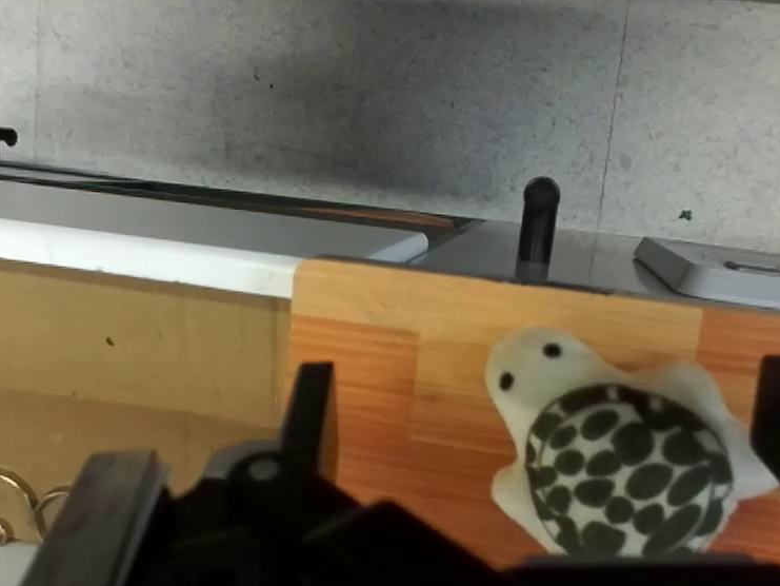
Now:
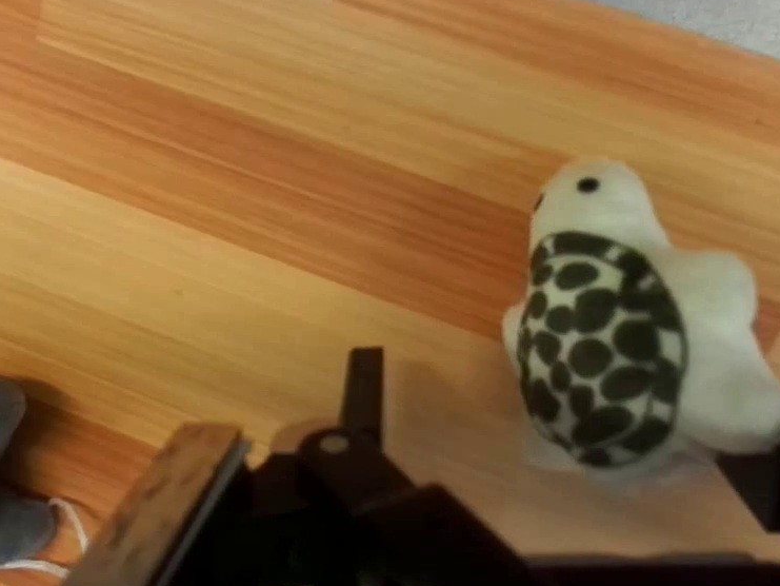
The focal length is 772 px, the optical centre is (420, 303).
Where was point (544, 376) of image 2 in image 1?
moved
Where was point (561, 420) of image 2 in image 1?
moved
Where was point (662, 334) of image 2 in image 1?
moved
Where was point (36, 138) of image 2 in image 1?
hidden
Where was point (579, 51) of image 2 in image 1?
out of view
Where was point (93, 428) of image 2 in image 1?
out of view
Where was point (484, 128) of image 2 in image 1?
out of view
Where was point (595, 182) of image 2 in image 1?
moved
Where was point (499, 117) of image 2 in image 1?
out of view
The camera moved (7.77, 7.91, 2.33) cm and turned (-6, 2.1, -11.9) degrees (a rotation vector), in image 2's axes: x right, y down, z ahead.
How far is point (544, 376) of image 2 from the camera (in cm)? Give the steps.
In image 1: it moved, so can't triangulate
Estimated depth ≈ 14.2 cm
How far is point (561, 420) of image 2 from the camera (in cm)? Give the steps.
In image 1: it moved, so can't triangulate
Estimated depth ≈ 14.1 cm
